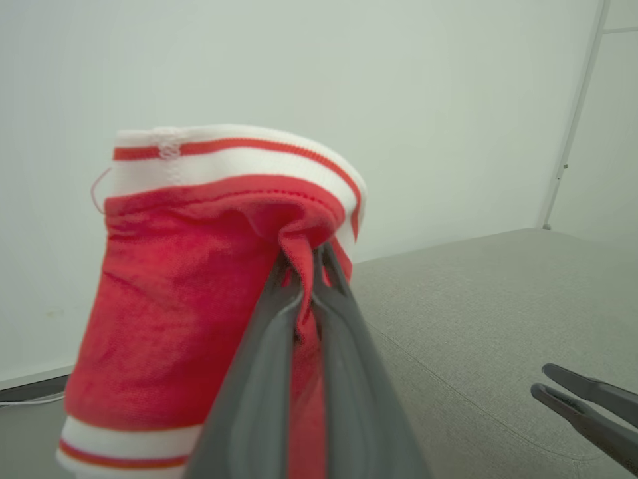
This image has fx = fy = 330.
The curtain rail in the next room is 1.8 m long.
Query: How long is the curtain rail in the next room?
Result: The curtain rail in the next room is 1.8 m long.
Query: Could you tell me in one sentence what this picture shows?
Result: A dark gripper is holding up a piece of red fabric with white and red striped bands above a grey surface.
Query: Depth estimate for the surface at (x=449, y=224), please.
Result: Approximately 132.1 cm
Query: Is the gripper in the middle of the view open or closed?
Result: Closed, pinching something
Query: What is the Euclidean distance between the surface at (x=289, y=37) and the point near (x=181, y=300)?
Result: Approximately 75.5 cm
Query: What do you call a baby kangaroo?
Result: A joey
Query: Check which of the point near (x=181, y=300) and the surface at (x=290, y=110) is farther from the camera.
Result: The surface at (x=290, y=110)
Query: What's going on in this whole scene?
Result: A red cloth item with striped white trim is pinched between the dark fingers of a gripper in the foreground. Behind it are a speckled grey surface and a plain pale wall. The tips of another dark two-fingered tool poke in from the right.
